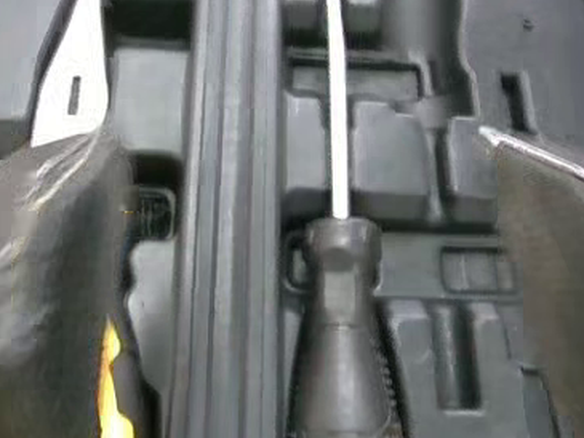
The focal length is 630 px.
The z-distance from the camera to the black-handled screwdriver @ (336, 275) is 15 centimetres.
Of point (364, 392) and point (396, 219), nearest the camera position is point (364, 392).
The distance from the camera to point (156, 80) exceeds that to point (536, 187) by 8 centimetres.
